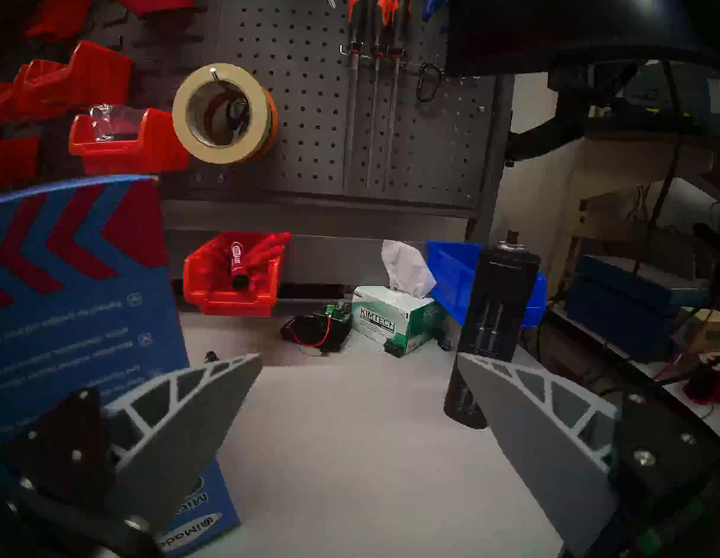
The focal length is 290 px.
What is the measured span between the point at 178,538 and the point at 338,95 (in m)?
0.544

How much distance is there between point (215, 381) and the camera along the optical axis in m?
0.079

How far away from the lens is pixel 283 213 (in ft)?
1.568

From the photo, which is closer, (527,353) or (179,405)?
(179,405)

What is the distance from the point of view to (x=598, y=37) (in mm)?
162

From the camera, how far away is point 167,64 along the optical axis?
14.54 inches

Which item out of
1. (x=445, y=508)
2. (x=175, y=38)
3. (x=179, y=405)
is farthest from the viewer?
(x=175, y=38)

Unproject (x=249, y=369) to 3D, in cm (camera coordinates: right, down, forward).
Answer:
(-3.9, 3.2, 9.8)

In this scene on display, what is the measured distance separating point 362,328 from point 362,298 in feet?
0.172

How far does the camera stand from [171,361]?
0.126 meters

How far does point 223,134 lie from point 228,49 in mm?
136

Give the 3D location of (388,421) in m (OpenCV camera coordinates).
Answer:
(0.031, 0.160, 0.312)

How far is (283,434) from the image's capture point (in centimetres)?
28.2

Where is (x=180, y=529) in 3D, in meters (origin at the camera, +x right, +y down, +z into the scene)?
(-0.115, 0.161, 0.147)

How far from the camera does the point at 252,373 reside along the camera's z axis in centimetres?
10.1

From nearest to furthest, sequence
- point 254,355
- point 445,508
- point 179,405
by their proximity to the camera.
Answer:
point 179,405, point 254,355, point 445,508

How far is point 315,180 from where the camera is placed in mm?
462

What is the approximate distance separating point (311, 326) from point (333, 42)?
0.438 meters

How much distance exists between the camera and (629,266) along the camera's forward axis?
0.494 m

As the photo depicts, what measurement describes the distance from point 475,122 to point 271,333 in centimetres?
49.5

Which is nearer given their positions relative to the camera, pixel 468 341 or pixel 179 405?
pixel 179 405

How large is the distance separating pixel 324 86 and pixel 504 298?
1.306 ft

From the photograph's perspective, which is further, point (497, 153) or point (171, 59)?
point (497, 153)
